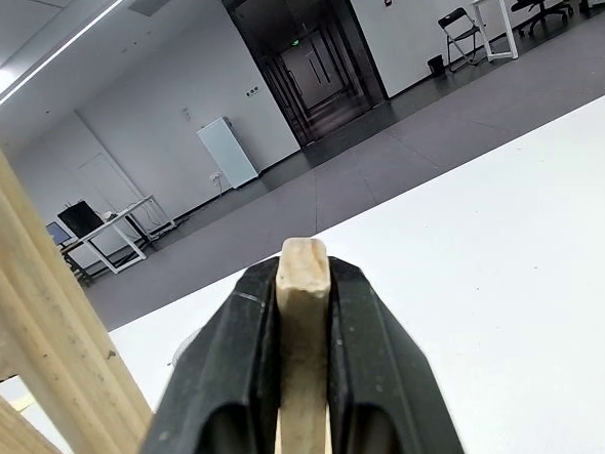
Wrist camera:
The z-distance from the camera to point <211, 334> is 6.1 centimetres.
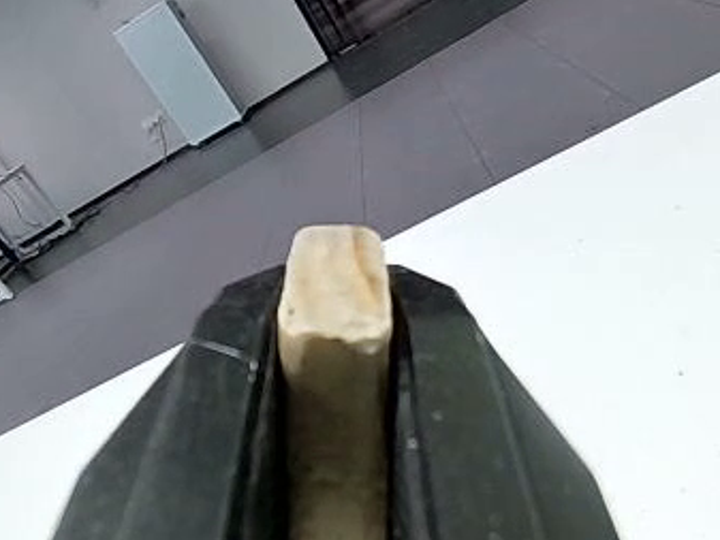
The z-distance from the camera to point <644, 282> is 26.9 centimetres.
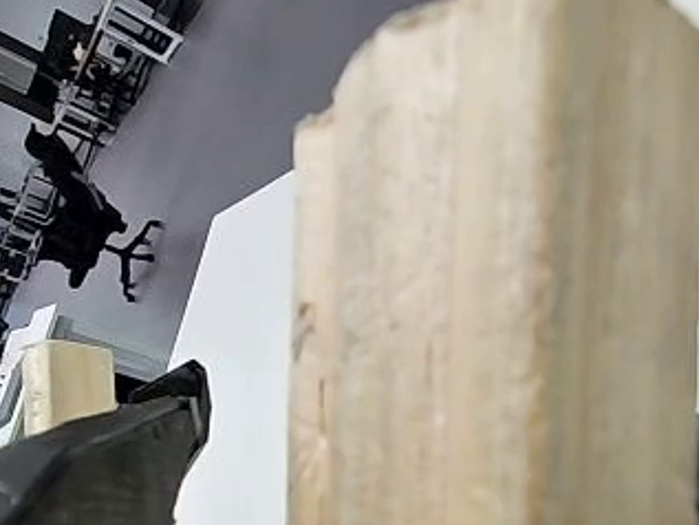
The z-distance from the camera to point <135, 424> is 7.8 centimetres.
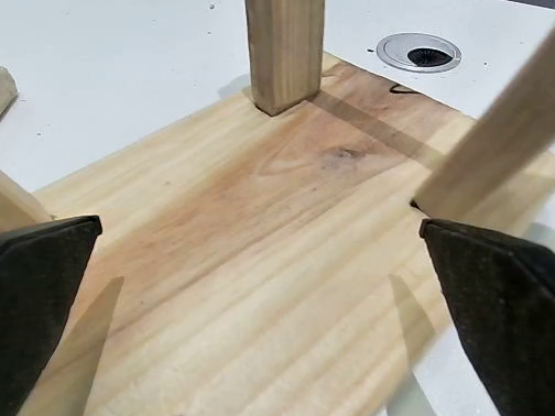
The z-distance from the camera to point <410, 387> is 9.9 centimetres.
